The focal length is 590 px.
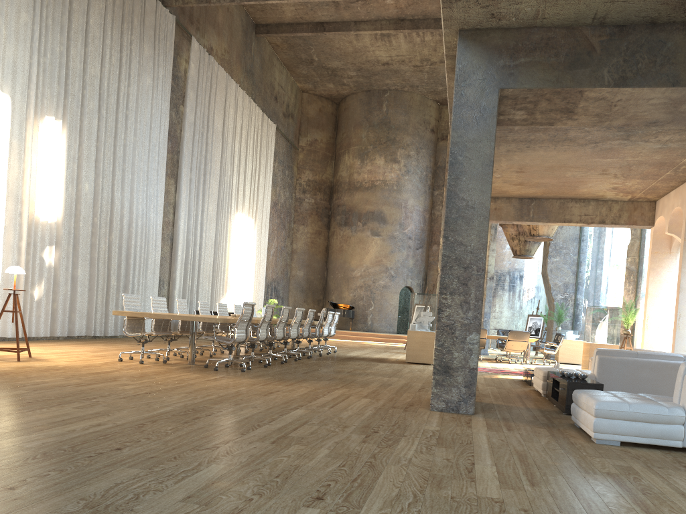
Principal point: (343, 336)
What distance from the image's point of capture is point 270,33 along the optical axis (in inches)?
857

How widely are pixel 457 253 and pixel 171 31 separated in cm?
1359

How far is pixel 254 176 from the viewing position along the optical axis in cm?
2253

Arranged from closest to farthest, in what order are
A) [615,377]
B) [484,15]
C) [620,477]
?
1. [620,477]
2. [484,15]
3. [615,377]

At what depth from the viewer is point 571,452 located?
437cm

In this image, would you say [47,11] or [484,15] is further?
[47,11]

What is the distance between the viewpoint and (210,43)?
1842cm

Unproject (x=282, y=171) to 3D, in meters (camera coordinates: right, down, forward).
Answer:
(-2.69, -7.33, 26.16)

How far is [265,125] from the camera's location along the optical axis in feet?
76.3

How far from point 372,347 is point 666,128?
11944 millimetres

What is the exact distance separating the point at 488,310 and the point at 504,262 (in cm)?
771

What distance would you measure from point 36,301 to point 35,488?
1015 cm

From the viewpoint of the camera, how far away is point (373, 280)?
90.0 feet

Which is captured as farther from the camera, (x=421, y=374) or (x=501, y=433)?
(x=421, y=374)

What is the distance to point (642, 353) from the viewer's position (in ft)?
25.9

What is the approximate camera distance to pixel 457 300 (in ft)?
19.5

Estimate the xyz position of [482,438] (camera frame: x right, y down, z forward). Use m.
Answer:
(1.11, 0.81, 4.68)

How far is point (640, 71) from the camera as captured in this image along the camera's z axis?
5.57m

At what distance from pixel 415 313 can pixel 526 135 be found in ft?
137

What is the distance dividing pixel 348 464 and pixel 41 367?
17.9ft

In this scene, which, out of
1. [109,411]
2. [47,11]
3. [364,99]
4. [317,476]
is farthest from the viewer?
[364,99]

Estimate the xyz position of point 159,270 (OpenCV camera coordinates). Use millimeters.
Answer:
(-5115, -1858, 16435)

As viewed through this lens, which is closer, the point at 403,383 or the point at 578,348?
the point at 403,383
